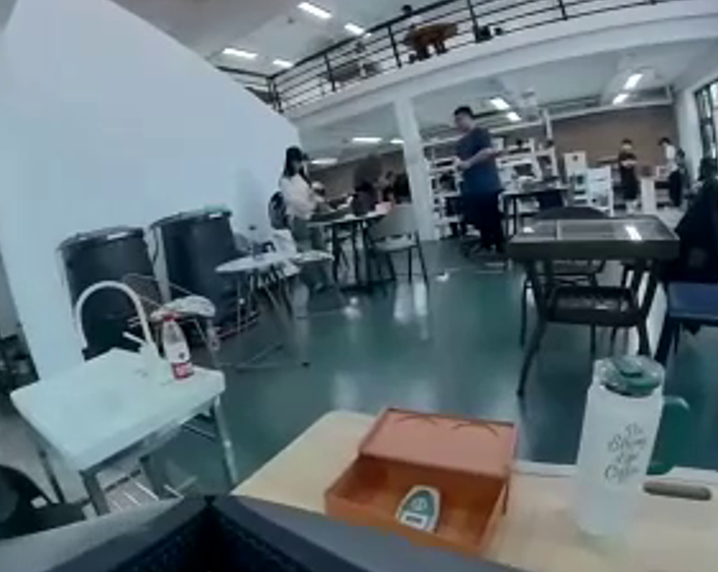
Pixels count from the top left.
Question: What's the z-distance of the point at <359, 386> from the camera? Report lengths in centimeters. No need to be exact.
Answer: Around 197 centimeters.

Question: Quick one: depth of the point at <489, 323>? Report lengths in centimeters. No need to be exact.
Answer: The point at <489, 323> sits about 261 centimeters away.

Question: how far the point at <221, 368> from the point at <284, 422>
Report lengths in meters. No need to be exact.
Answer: Straight line: 0.87 meters.

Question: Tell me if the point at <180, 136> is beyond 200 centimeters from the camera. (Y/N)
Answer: Y.

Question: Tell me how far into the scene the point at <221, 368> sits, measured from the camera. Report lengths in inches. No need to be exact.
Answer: Somewhere near 93 inches.

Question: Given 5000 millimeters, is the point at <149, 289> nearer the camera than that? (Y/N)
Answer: Y.

